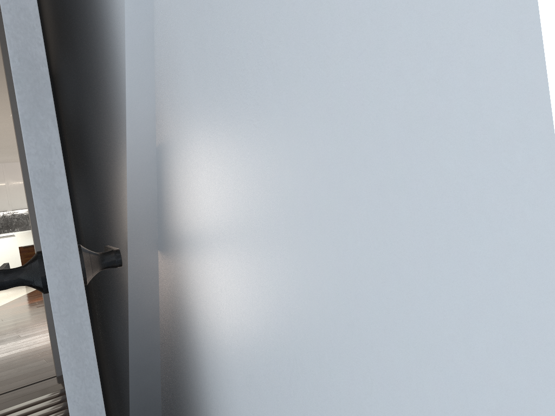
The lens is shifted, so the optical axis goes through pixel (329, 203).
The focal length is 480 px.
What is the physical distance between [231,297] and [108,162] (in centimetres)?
48

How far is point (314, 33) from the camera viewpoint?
31 cm

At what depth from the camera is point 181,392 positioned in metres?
0.89

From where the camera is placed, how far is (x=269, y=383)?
48 cm

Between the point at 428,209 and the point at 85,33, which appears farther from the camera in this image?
the point at 85,33

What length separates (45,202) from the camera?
0.60 m

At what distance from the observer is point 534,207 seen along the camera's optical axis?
19 cm

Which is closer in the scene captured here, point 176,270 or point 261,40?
point 261,40

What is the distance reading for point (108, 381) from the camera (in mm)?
1319

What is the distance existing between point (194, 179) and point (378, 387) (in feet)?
1.28

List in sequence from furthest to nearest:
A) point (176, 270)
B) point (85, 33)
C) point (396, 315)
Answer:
point (85, 33), point (176, 270), point (396, 315)

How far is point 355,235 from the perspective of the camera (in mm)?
301

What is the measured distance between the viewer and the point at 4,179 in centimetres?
1019

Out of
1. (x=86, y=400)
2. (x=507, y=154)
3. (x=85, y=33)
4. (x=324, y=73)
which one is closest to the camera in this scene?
(x=507, y=154)

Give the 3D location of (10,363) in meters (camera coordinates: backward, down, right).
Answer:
(-3.76, 1.26, -2.53)

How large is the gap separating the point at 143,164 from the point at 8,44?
0.81 feet

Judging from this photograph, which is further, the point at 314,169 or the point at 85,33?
the point at 85,33

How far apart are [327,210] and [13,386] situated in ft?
12.3

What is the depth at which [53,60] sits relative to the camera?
131 centimetres

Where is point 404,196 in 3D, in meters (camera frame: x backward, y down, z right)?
(-0.25, 0.00, 0.04)

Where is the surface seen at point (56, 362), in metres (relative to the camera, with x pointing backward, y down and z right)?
(-3.26, 1.09, -1.87)

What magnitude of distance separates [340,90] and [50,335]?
3.66 m

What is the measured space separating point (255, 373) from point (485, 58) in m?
0.42
